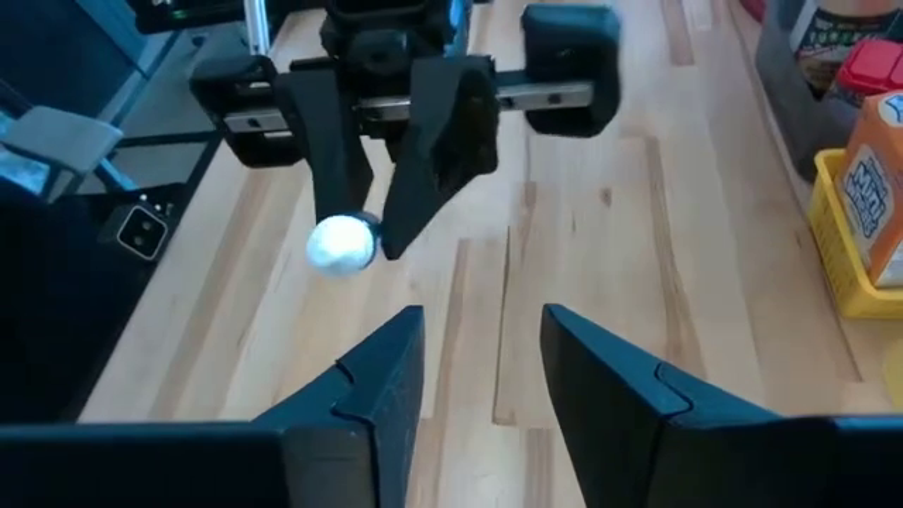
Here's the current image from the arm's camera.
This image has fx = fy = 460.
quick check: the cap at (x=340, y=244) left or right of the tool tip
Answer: left
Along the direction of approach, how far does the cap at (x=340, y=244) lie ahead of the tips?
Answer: roughly 0.8in
